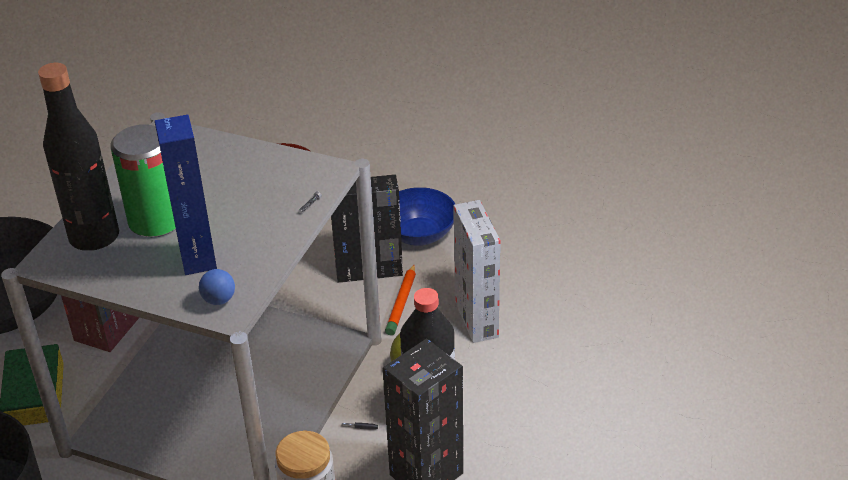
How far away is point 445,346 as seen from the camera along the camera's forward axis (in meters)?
1.620

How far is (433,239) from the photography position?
1957 millimetres

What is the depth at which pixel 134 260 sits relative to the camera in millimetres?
1503

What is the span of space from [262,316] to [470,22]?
2.847 feet

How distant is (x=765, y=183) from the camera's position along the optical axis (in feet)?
6.841

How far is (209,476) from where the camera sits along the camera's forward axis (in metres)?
1.647

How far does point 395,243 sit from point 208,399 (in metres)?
0.358

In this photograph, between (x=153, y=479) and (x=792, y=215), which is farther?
(x=792, y=215)

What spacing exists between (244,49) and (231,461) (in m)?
0.998

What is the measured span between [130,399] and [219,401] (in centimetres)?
12.1

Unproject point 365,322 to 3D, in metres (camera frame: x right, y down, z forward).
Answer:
(-0.084, 0.119, 1.868)

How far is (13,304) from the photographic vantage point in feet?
4.957

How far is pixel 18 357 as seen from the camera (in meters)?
1.778

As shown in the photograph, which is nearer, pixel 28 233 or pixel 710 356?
pixel 710 356

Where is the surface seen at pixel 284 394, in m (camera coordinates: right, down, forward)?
(-0.188, 0.208, 1.750)

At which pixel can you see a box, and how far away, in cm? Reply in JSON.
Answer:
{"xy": [382, 231], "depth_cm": 187.9}

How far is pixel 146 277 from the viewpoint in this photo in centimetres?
148.1

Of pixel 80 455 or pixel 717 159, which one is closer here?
pixel 80 455
